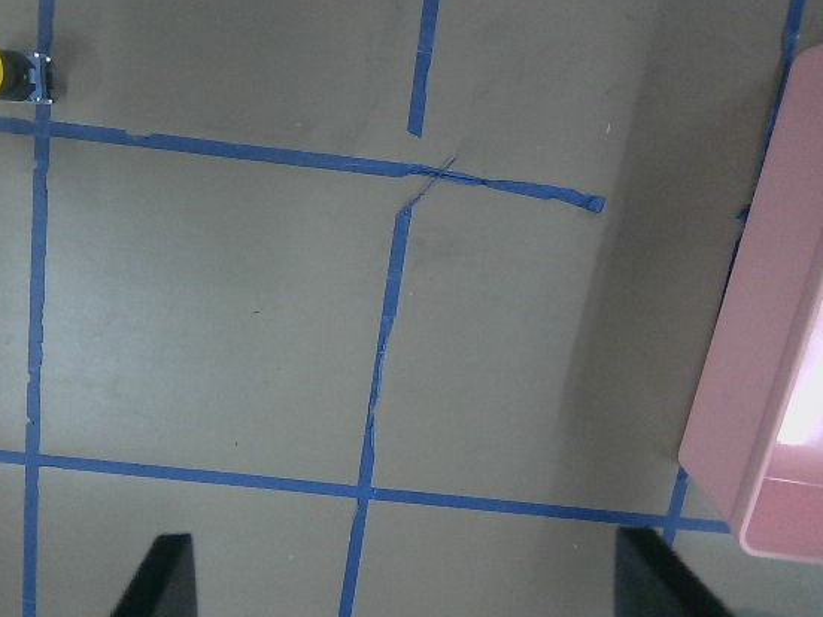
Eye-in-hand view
the pink bin at <752, 450> lateral displacement:
right: 22.8cm
the pink bin at <752, 450> camera range:
41.4cm
